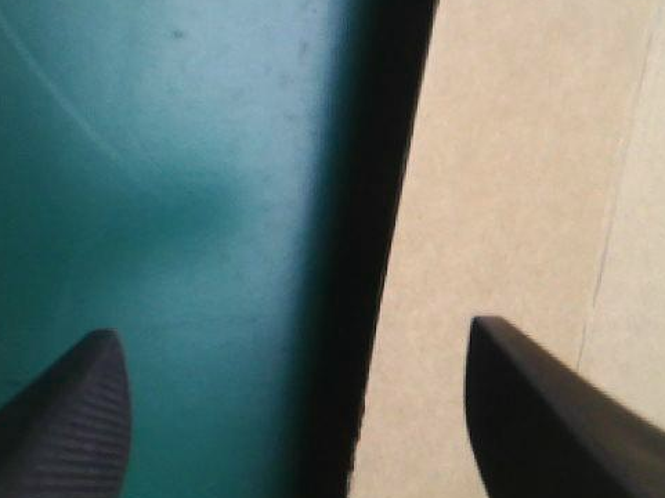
Next: depth of the surface at (473,477) minus depth of the surface at (353,61). In cm, please. Digits only.
5.3
Next: depth of the surface at (473,246) minus depth of the surface at (239,190). In cm, please. Digits only.
3.5
Next: depth of the surface at (208,356) minus depth of the surface at (58,190). In cm, please. Digits only.
2.6
Depth of the surface at (325,336) from the viewer, in cm? Digits only.
20.9
